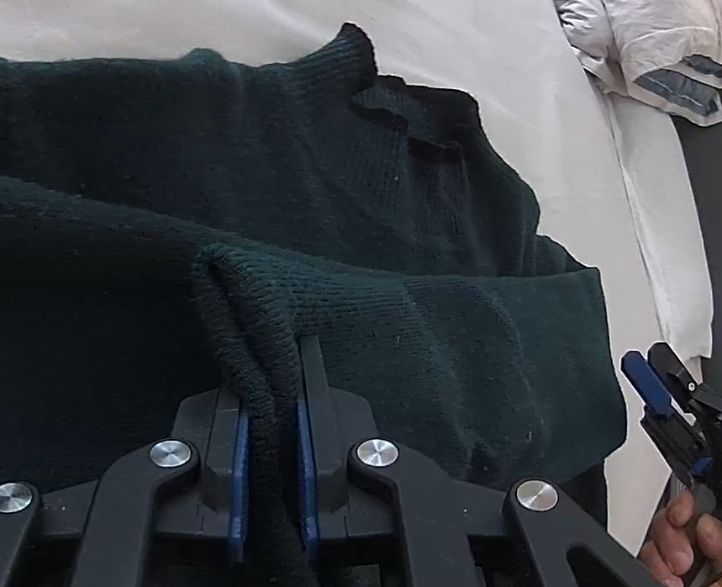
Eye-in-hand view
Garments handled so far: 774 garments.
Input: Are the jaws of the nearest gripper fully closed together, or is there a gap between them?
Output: There is a gap between them
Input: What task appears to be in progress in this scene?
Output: A knitted garment appears to be being folded or arranged on a white surface.
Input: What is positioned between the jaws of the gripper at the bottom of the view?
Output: A fold of dark green knit fabric
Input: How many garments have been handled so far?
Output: 774 garments
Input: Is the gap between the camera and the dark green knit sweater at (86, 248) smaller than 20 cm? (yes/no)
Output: yes
